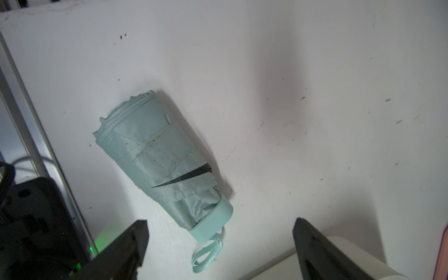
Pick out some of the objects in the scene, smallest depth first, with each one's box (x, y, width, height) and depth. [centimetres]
1. light green folded umbrella: [93, 91, 140, 182]; 14.3 cm
2. white plastic object: [327, 236, 82, 44]; 16.8 cm

